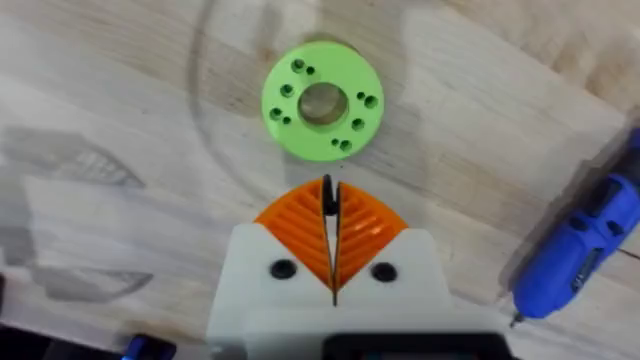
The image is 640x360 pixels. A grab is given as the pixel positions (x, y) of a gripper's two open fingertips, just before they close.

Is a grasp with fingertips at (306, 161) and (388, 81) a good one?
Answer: Yes

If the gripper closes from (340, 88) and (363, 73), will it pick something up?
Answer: No

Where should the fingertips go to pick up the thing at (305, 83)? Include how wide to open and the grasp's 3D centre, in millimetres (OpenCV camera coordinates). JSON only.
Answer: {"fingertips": [[321, 103], [389, 78]], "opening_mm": 54, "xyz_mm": [23, -63, 276]}

